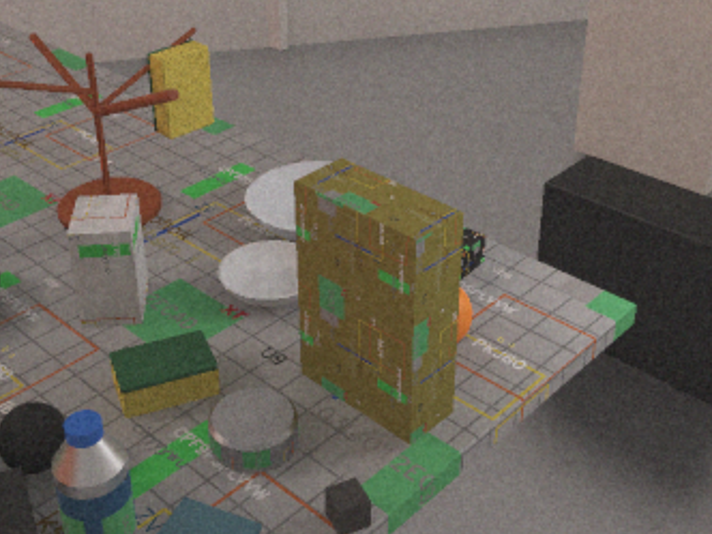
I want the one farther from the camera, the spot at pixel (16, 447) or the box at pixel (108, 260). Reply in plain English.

Comparing how far the spot at pixel (16, 447) and the box at pixel (108, 260) are from the camera, the farther is the box at pixel (108, 260).

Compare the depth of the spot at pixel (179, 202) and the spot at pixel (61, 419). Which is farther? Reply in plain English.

In this photo, of the spot at pixel (179, 202) and the spot at pixel (61, 419), the more distant one is the spot at pixel (179, 202).

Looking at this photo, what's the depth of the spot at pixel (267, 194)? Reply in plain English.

The spot at pixel (267, 194) has a depth from the camera of 133 cm.

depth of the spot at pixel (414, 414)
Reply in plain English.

From the lens, the spot at pixel (414, 414) is about 96 cm away.

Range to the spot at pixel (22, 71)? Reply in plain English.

The distance from the camera to the spot at pixel (22, 71) is 174 cm.

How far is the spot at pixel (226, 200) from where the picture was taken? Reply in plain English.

The estimated depth of the spot at pixel (226, 200) from the camera is 136 cm.

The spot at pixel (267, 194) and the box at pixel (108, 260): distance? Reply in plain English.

Going straight from the spot at pixel (267, 194) to the box at pixel (108, 260) covers 30 cm.

